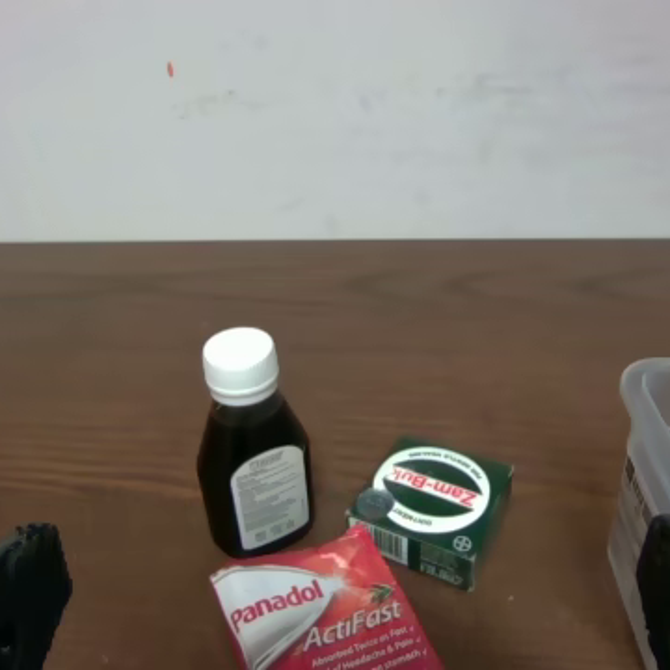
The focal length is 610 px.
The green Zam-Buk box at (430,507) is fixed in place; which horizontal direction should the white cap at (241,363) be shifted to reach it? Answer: right
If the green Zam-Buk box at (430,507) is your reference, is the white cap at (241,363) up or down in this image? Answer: up
